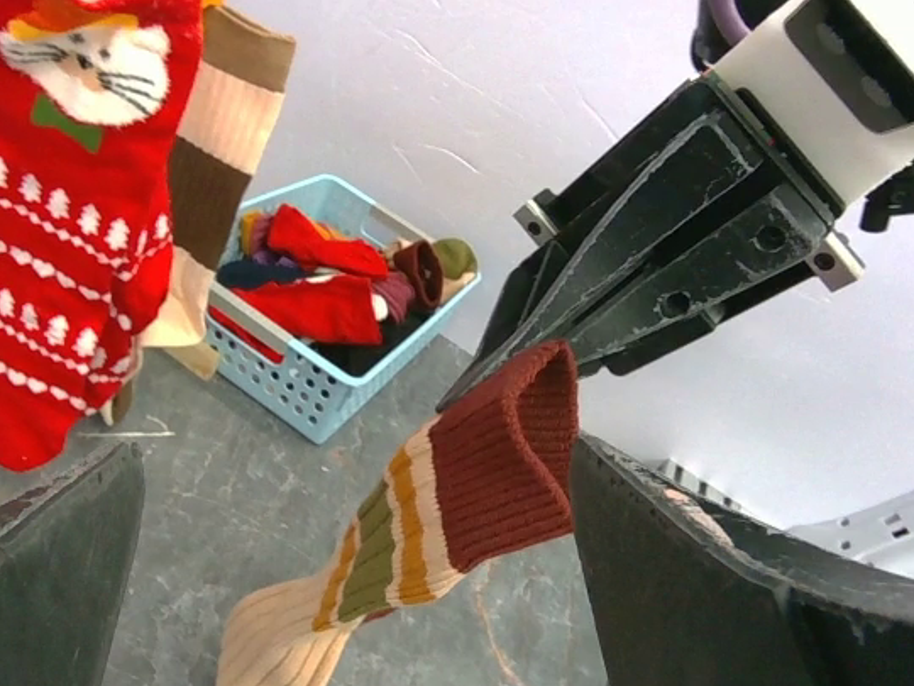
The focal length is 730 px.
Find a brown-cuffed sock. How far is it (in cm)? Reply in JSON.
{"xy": [234, 107], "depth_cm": 38.7}
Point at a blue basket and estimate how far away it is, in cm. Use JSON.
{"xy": [305, 388], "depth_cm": 58.0}
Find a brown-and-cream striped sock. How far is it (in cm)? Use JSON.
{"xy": [464, 505], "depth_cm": 21.8}
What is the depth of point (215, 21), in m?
0.37
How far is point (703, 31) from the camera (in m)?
0.27
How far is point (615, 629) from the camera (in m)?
0.12
